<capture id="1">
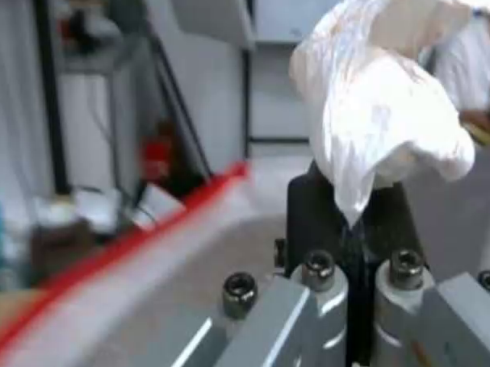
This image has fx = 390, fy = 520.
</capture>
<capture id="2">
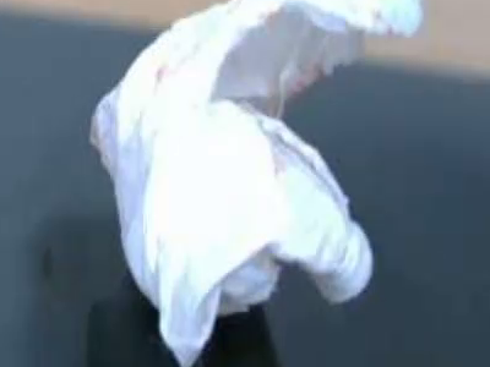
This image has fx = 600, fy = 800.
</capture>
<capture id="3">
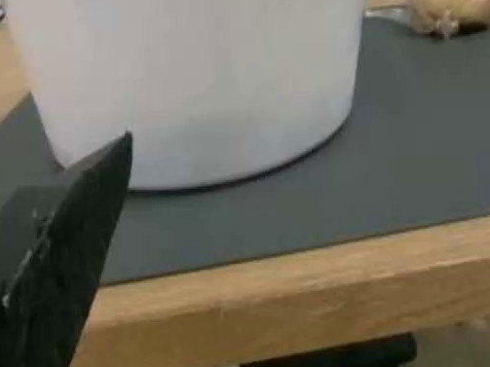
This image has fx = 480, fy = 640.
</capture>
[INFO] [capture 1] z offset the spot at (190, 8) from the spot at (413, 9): 152 cm
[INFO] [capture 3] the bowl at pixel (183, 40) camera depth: 20 cm
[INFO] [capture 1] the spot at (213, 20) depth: 159 cm
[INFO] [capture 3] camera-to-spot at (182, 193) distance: 24 cm
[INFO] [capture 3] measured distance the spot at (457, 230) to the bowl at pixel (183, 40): 13 cm
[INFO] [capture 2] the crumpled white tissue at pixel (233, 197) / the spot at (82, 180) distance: 8 cm
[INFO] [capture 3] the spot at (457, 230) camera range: 20 cm
